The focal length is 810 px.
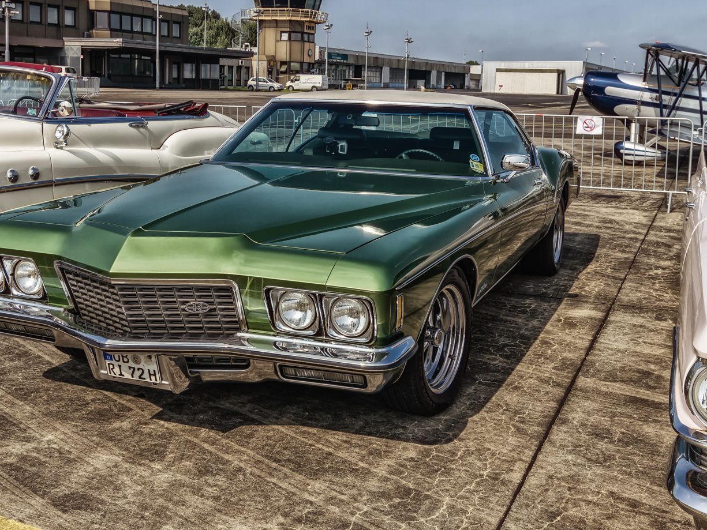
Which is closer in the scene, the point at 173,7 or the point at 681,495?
the point at 681,495

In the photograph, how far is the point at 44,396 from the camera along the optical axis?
4.15m

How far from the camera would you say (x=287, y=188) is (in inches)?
169

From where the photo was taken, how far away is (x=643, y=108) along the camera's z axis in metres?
17.7

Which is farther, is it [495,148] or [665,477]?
[495,148]

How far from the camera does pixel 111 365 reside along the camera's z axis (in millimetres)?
3530

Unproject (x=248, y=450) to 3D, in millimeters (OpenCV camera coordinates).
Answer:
(-466, 825, 3592)

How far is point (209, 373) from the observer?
3.46m

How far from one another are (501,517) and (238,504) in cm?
101

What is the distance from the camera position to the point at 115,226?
3.63m

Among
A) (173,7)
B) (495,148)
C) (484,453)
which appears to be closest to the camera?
(484,453)

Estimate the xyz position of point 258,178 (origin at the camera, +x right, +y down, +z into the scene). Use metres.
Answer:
(-0.53, -0.48, 4.54)

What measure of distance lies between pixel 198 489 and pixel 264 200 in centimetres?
146

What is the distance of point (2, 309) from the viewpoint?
12.6 ft

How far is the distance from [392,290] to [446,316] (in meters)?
0.93

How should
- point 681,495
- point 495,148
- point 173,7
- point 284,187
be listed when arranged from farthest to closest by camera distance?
point 173,7 → point 495,148 → point 284,187 → point 681,495

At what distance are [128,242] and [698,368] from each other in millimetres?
2290

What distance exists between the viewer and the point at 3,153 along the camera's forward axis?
606 cm

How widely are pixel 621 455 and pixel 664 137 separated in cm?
1693

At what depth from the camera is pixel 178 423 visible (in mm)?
3867

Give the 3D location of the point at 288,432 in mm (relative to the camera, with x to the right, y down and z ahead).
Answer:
(-301, 783, 3777)

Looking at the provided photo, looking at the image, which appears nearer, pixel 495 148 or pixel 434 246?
pixel 434 246

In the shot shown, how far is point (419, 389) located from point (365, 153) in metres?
1.78
